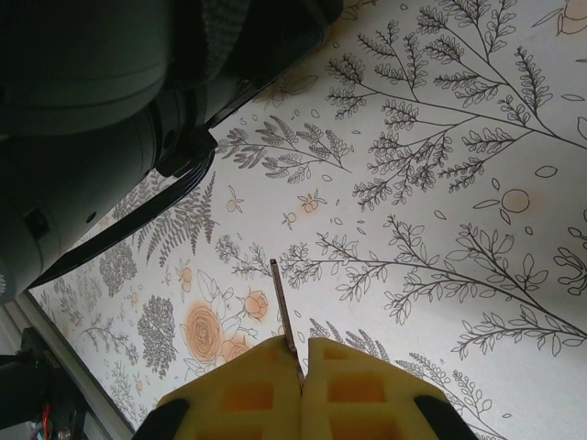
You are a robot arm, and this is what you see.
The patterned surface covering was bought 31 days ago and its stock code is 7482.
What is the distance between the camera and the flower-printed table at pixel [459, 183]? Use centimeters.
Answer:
About 14.5 cm
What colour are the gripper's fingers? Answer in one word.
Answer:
Yellow
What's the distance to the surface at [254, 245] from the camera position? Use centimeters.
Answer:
About 21.8 cm
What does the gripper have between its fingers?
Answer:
A thin, dark, stick-like object
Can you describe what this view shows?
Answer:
A yellow gripper reaches in from the bottom edge, over a pale surface printed with leafy branches and orange flowers. A large dark piece of equipment fills the upper left, and some more dark items with wires are at the lower left edge.
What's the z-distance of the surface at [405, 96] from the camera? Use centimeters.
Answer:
About 16.2 cm
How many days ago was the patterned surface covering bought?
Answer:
The patterned surface covering was bought 31 days ago.
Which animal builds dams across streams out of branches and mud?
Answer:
The beaver
